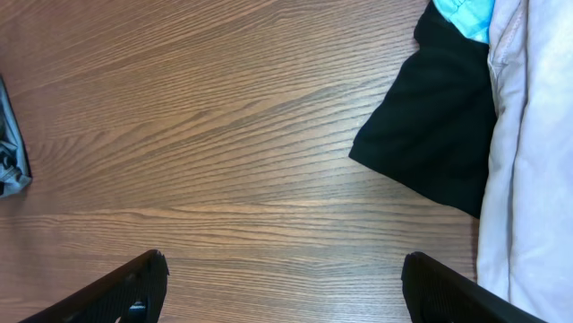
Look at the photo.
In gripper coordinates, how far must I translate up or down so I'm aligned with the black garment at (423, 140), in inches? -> 0.9 down
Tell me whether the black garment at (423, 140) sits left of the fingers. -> no
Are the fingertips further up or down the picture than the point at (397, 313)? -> up
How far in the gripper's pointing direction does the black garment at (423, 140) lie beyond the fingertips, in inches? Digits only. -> 7.1
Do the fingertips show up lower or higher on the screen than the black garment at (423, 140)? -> lower
